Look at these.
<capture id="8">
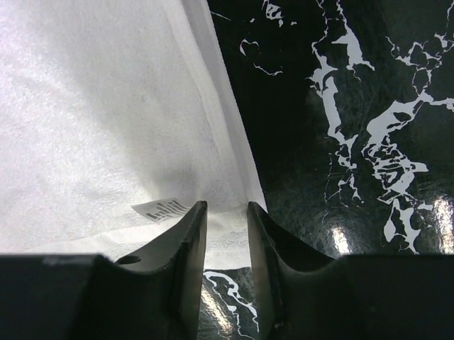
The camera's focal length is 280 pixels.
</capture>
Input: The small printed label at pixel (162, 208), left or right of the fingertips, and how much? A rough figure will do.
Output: I'd say 4 cm left.
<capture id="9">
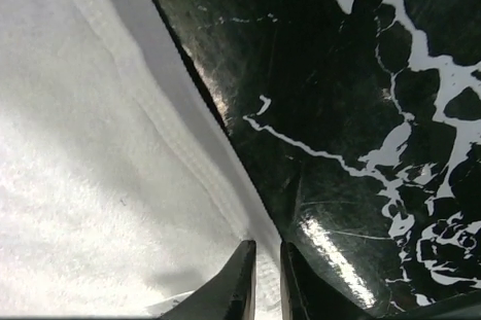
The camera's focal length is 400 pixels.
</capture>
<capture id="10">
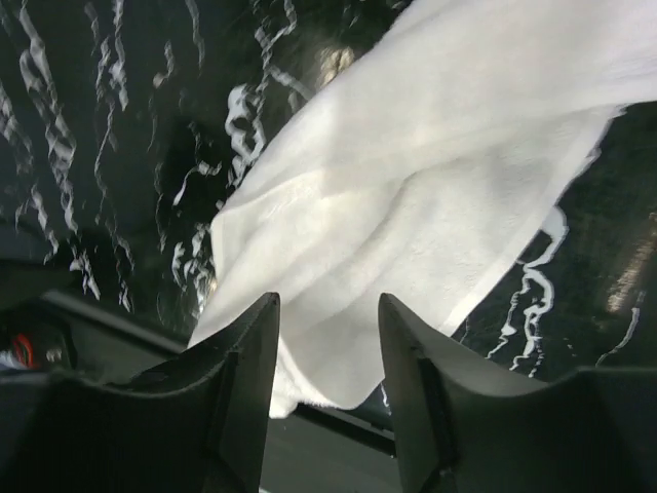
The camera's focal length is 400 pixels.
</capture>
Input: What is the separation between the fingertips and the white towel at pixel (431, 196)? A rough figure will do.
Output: Something like 9 cm.
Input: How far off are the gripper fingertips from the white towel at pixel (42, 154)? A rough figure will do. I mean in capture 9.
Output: 9 cm in a straight line.
